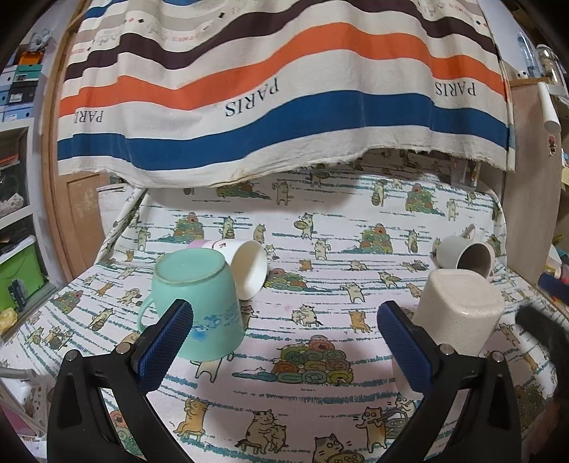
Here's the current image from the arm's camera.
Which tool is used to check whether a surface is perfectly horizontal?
A spirit level
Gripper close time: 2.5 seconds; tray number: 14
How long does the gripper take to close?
The gripper takes 2.5 seconds to close.
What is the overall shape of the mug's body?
Roughly cylindrical
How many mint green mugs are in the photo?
One
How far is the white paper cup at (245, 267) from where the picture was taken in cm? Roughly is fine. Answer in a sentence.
I'd say 31 cm.
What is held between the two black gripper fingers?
Nothing
